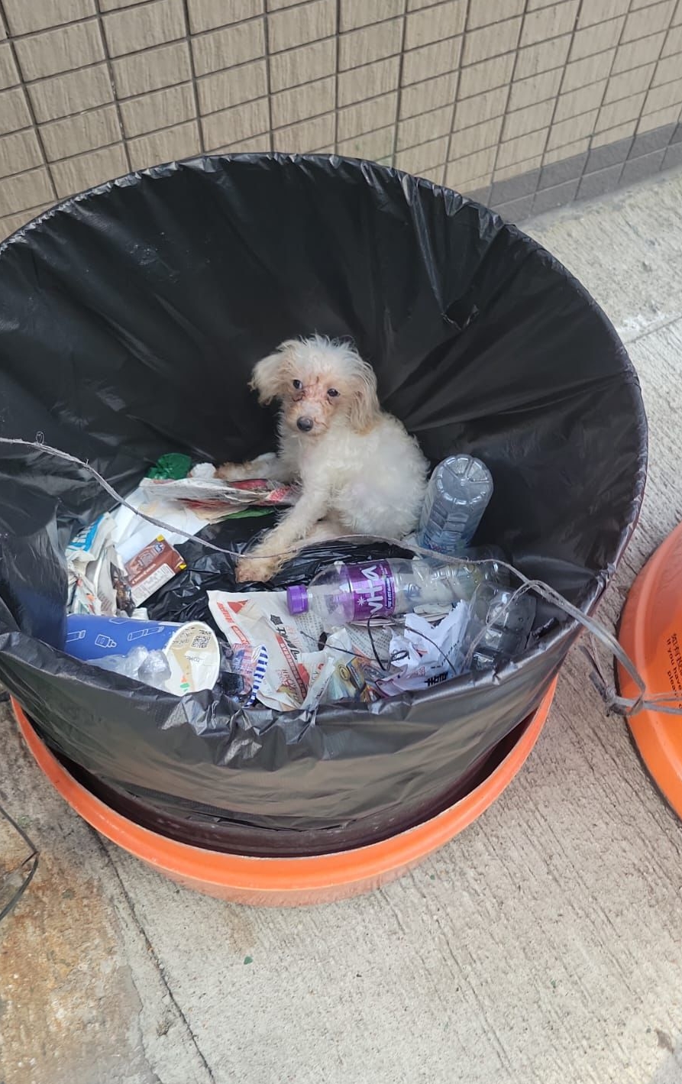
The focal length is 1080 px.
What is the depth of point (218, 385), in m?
1.248
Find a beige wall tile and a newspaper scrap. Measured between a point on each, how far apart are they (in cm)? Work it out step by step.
Beige wall tile: at (59, 50), depth ≈ 107.1 cm
Newspaper scrap: at (299, 652), depth ≈ 112.0 cm
Offset in the image plane ≈ 64.6 cm
Depth offset = 112.0 − 107.1 = 4.9 cm
Straight-line distance = √(offset in the image plane² + depth offset²) = √(64.6² + 4.9²) = 64.8 cm
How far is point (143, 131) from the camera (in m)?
1.184
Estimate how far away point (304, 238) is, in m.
1.140
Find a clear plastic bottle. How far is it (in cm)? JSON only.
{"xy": [386, 589], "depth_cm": 114.9}
